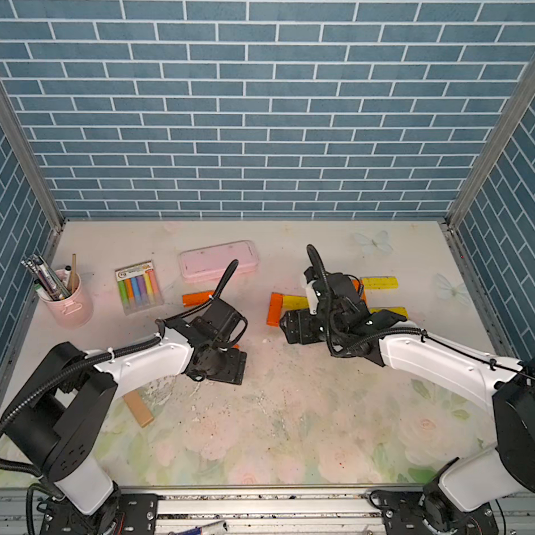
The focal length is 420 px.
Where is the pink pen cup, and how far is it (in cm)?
(75, 311), 94.2 cm
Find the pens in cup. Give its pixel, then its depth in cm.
(47, 282), 93.2 cm
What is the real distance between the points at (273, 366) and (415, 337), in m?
0.414
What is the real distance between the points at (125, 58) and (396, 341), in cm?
79.1
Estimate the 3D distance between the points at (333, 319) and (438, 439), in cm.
40.3
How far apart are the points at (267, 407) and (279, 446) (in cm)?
7.9
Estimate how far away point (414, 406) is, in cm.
89.5
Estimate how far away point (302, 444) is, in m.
0.838
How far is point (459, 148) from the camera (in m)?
1.090
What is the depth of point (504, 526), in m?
0.700
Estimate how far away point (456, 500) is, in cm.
63.2
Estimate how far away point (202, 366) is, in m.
0.694
